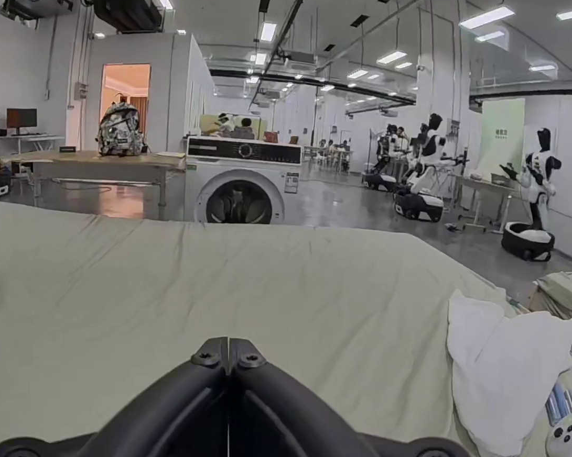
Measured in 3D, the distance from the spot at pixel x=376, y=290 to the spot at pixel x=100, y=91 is 6.9 m.
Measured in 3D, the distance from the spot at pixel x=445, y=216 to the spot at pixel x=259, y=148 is 4.3 m.
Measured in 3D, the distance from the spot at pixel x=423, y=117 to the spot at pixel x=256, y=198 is 6.1 m.
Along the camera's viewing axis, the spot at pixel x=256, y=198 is 1.6 m out.
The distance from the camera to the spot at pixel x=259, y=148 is 1.4 m.
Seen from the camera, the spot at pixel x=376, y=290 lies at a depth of 0.6 m.
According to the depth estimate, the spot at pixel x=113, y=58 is 5.0 m from the camera.
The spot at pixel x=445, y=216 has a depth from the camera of 4.6 m.
